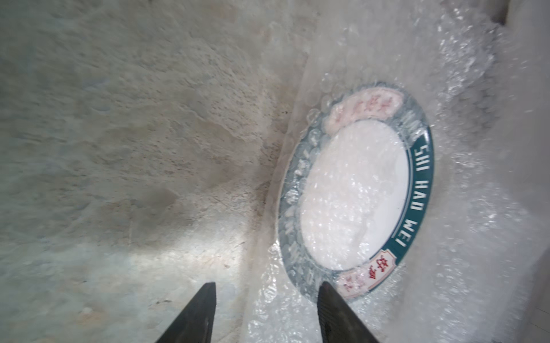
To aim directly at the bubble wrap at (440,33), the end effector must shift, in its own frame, up.
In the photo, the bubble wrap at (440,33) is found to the right of the gripper.
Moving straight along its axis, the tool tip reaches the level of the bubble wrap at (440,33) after 143 mm.
